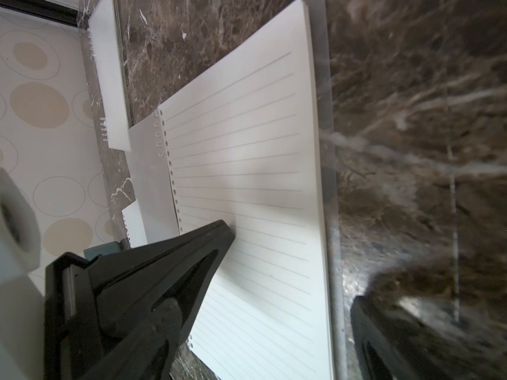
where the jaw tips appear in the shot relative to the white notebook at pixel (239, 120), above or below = below
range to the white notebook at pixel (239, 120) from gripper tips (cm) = 10.5
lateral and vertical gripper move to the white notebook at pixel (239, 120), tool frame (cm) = left by 1.8; up by 6.2
